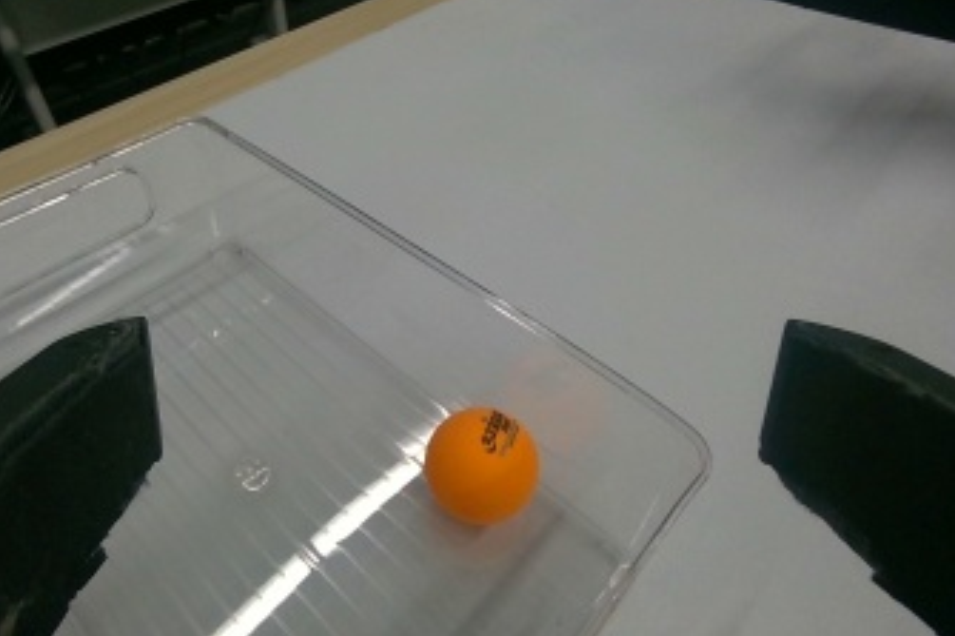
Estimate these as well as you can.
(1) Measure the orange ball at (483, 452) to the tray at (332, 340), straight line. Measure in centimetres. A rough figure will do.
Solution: 11 centimetres.
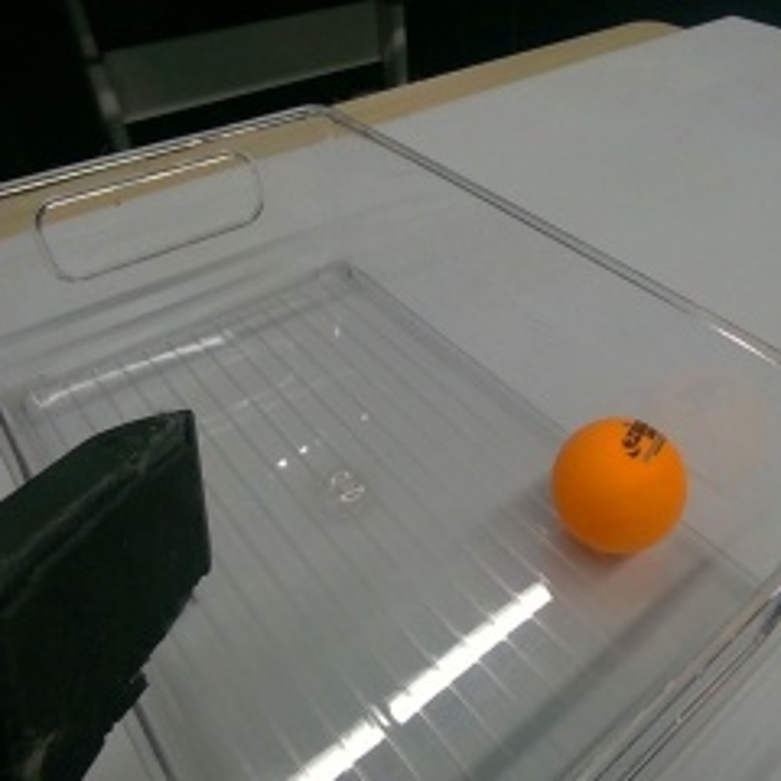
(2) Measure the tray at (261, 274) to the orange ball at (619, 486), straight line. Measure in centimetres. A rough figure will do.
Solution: 22 centimetres.
